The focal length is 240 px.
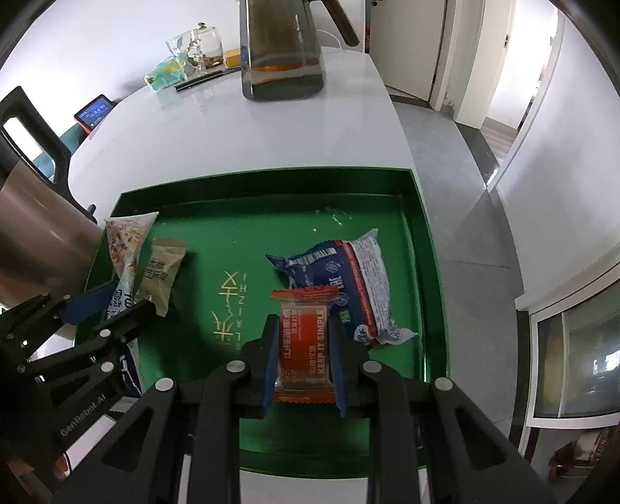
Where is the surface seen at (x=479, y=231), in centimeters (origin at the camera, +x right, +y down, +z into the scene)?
(94.1, -14.7, 102.0)

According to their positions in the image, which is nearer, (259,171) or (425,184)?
(259,171)

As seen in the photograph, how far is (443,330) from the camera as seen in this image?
12.2cm

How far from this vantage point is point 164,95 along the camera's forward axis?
41.5 cm

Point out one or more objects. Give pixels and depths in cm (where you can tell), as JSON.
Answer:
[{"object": "small orange packet", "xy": [304, 341], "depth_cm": 11.1}, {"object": "green tray", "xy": [421, 217], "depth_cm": 16.1}, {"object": "dark glass pitcher", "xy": [283, 50]}, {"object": "grey floor", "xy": [446, 175], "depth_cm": 120.5}, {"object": "glass jar", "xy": [198, 47]}, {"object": "blue packet", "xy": [349, 283], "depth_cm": 13.4}]

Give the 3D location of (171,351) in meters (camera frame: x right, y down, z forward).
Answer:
(-0.105, 0.074, 0.159)

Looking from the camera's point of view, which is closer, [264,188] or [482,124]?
[264,188]

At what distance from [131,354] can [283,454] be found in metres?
0.122

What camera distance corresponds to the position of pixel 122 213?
207 mm

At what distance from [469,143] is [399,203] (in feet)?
6.147

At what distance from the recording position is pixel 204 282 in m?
0.183

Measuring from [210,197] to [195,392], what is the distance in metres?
0.189

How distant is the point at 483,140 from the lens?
1388mm

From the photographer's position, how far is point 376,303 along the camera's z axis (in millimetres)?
132

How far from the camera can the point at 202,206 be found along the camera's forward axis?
0.216 metres

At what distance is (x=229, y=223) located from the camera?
20.5 cm

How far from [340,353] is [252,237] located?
13.4 cm

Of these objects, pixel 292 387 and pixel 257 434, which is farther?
pixel 257 434
